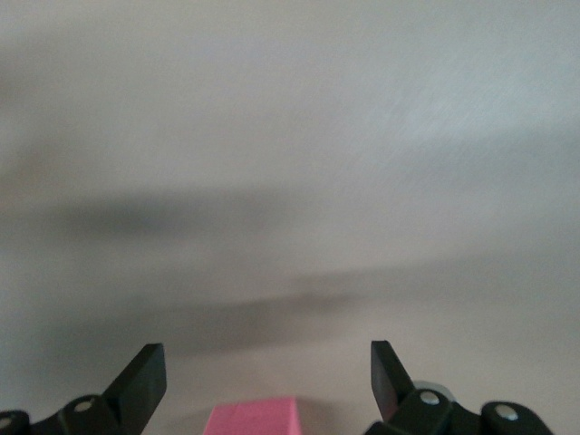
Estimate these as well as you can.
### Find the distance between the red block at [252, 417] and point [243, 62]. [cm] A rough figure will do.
The 3D distance between the red block at [252, 417] and point [243, 62] comes to 24 cm.

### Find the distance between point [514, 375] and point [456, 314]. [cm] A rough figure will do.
The 3D distance between point [514, 375] and point [456, 314] comes to 6 cm.

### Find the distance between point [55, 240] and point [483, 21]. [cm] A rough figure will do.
The 3D distance between point [55, 240] and point [483, 21] comes to 31 cm.

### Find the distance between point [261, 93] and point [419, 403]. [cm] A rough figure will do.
The 3D distance between point [261, 93] and point [419, 403] comes to 19 cm.

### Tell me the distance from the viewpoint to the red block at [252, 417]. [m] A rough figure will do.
Along the camera's viewing axis, the red block at [252, 417] is 0.25 m out.

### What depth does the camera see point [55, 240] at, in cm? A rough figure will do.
Along the camera's viewing axis, point [55, 240] is 24 cm out.

